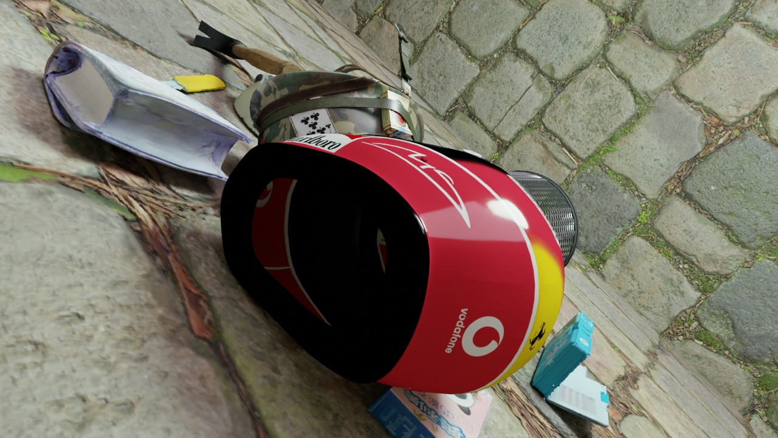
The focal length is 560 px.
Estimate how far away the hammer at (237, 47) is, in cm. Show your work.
Edge pixels: (199, 23), (301, 71)
Physical span parallel to the image plane ≈ 17.1 cm
Span in pixels = sqrt((301 - 199)^2 + (71 - 23)^2) = 113 px
Depth = focal length * physical span / span in pixels = 560 * 17.1 / 113 = 84.7 cm
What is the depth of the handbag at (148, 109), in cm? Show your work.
Edge pixels: (54, 48), (251, 141)
Physical span parallel to the image plane ≈ 20.9 cm
Span in pixels = sqrt((251 - 54)^2 + (141 - 48)^2) = 218 px
Depth = focal length * physical span / span in pixels = 560 * 20.9 / 218 = 53.7 cm
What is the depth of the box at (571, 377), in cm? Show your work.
Edge pixels: (581, 312), (605, 427)
Physical span parallel to the image plane ≈ 18.2 cm
Span in pixels = sqrt((605 - 581)^2 + (427 - 312)^2) = 117 px
Depth = focal length * physical span / span in pixels = 560 * 18.2 / 117 = 87.1 cm
